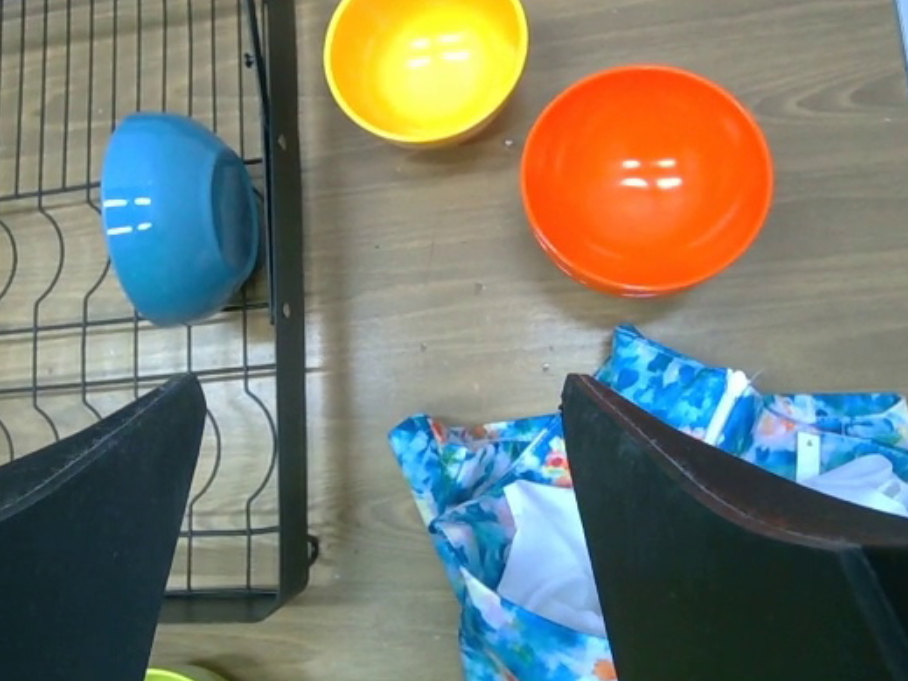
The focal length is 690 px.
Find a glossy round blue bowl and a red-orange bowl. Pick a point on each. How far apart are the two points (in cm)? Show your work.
Glossy round blue bowl: pixel (179, 196), depth ≈ 32.8 cm
Red-orange bowl: pixel (644, 175), depth ≈ 34.2 cm
Offset in the image plane ≈ 22.8 cm
Depth offset = 34.2 − 32.8 = 1.4 cm
Straight-line distance = √(offset in the image plane² + depth offset²) = √(22.8² + 1.4²) = 22.8 cm
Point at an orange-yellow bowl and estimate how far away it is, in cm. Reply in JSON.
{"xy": [427, 35], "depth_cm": 40.6}
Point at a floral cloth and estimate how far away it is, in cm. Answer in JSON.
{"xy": [532, 666], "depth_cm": 27.7}
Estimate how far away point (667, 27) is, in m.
0.41
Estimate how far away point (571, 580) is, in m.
0.32
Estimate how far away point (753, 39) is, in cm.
39.7
